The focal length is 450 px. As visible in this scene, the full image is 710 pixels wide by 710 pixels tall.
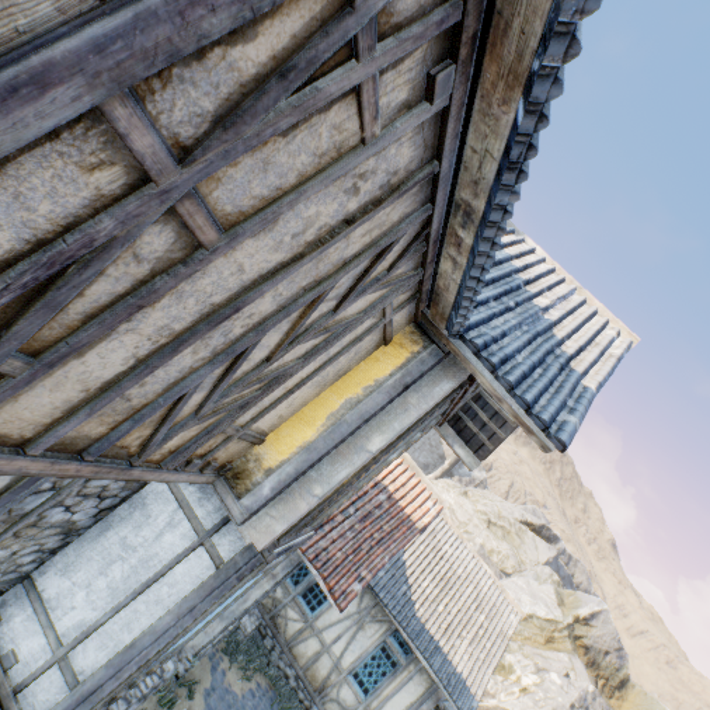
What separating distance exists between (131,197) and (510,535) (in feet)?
158

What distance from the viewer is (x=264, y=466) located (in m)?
5.03

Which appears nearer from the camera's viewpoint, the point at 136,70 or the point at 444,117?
the point at 136,70

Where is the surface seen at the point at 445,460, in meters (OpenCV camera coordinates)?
(9.92, 11.25, 49.31)

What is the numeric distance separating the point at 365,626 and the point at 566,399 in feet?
37.1

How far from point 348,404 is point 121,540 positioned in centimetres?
308

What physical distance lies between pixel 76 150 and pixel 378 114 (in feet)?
4.05

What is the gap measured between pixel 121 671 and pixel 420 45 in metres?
6.33

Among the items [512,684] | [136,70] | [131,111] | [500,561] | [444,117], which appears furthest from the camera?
[500,561]

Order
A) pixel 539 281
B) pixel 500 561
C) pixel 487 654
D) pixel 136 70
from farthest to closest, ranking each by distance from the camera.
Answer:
pixel 500 561 > pixel 487 654 > pixel 539 281 > pixel 136 70

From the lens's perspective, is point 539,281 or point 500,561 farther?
point 500,561

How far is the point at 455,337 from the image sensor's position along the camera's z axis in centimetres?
483

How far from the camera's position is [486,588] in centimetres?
1500

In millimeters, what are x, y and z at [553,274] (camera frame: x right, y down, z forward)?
(3402, -1399, 7430)

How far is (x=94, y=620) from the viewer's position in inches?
209

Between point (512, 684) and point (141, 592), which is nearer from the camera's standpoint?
point (141, 592)

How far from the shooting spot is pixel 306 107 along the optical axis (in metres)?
1.66

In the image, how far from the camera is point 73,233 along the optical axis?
60.0 inches

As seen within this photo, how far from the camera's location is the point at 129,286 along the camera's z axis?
1.91 m

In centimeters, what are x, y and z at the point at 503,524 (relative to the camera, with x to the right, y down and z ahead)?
(1427, 1596, 4379)

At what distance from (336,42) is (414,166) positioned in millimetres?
1141

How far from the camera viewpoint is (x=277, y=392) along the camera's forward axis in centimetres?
417

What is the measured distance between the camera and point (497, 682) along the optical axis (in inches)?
940
